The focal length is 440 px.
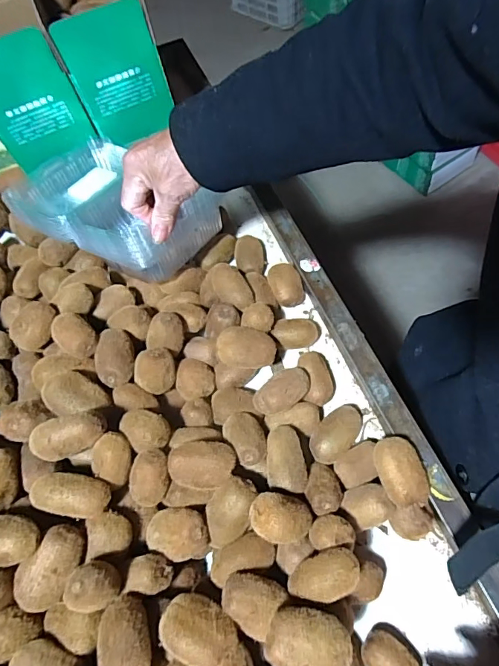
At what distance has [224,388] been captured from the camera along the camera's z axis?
525 mm

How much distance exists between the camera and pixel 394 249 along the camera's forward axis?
1488 mm

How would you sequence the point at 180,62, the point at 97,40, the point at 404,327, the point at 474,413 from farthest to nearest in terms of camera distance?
1. the point at 404,327
2. the point at 180,62
3. the point at 97,40
4. the point at 474,413

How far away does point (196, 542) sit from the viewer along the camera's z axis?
407mm

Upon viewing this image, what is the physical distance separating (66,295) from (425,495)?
1.490 ft

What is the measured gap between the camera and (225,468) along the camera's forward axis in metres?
0.422

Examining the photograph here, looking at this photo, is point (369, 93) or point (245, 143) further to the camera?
point (245, 143)

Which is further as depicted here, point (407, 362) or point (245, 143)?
point (407, 362)

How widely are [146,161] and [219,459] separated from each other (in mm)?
307

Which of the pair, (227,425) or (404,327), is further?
(404,327)

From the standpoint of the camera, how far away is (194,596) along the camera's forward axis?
1.224 ft

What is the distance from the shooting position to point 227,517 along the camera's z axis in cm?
41.8

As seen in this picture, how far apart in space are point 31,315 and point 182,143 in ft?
0.846

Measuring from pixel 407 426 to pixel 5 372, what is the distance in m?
0.448

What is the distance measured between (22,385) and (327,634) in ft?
1.324

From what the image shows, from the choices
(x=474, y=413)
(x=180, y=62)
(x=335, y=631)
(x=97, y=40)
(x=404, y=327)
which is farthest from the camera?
(x=404, y=327)

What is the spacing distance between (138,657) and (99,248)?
41.2 cm

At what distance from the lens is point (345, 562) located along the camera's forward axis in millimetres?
362

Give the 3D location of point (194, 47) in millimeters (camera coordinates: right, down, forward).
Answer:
(-225, -1242, 1950)

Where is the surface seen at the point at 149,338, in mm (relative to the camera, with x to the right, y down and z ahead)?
(-113, 6, 524)

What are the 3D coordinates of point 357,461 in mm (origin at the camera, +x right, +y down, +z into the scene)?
(117, 136, 456)

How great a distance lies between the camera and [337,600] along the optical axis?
0.367m

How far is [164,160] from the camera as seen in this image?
450 mm
